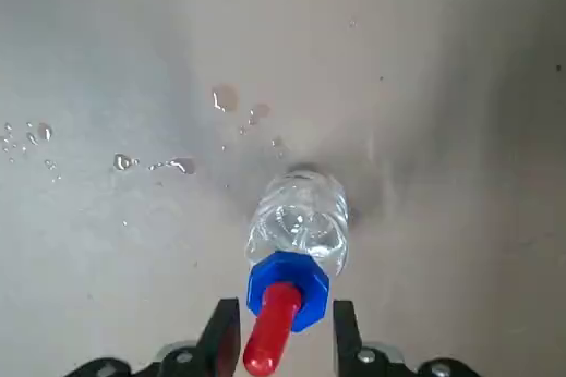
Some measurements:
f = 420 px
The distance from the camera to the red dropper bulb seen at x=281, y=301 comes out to 0.164 metres.
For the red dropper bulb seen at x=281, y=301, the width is 0.013 metres.
